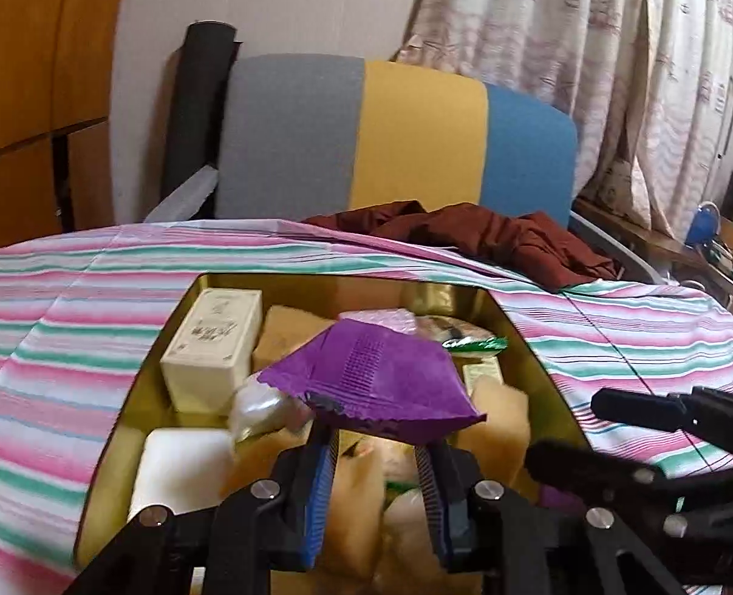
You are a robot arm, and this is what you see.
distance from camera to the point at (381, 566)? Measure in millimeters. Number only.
153
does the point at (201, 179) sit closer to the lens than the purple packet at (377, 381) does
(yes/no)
no
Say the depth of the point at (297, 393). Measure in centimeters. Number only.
9
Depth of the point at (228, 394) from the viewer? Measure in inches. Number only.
9
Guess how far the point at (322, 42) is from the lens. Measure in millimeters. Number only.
1022
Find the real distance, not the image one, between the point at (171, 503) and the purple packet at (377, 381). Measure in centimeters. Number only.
16
